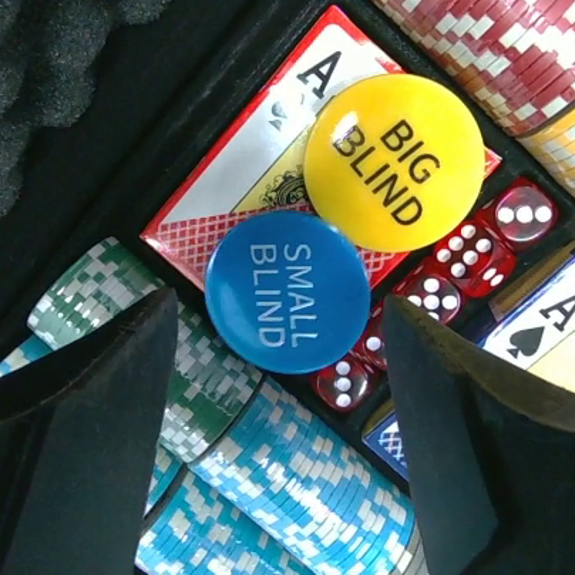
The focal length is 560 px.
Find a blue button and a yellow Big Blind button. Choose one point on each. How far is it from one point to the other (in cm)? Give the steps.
Blue button: at (288, 293), depth ≈ 16.2 cm
Yellow Big Blind button: at (396, 154), depth ≈ 15.5 cm
Difference across the image ≈ 5.0 cm
Depth difference = 16.2 − 15.5 = 0.7 cm
Total distance = √(difference across the image² + depth difference²) = √(5.0² + 0.7²) = 5.0 cm
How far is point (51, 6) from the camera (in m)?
0.119
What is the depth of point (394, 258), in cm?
16.9
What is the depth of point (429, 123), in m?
0.153
